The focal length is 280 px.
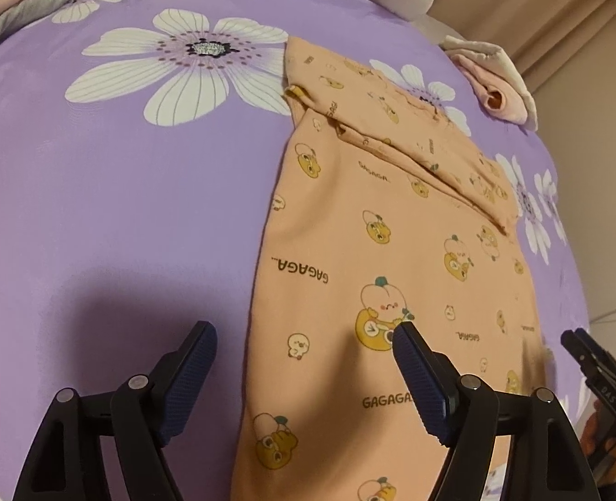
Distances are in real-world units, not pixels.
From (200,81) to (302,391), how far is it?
0.23 m

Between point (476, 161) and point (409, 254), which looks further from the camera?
point (476, 161)

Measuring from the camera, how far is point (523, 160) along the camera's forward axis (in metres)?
0.53

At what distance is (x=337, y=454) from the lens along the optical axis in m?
0.11

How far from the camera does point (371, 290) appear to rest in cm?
16.4

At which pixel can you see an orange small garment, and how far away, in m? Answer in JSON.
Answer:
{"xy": [381, 266], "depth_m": 0.176}

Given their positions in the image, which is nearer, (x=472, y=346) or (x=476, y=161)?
(x=472, y=346)

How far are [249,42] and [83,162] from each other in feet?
0.75

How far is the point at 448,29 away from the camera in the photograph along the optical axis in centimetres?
79.7

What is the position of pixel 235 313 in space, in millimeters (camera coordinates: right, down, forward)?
(-34, 29, 126)

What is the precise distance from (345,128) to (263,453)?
227mm

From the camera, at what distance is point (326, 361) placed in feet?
0.43

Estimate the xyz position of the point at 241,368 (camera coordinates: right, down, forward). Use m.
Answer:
(-0.029, 0.052, 0.116)

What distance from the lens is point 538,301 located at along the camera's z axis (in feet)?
0.98

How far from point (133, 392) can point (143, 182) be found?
0.11 metres

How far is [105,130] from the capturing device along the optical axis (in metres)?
0.13

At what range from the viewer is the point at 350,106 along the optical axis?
23.3 cm

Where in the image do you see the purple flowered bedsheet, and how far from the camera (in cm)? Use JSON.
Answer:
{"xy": [102, 211], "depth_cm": 11.5}

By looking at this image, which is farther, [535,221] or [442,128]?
[535,221]
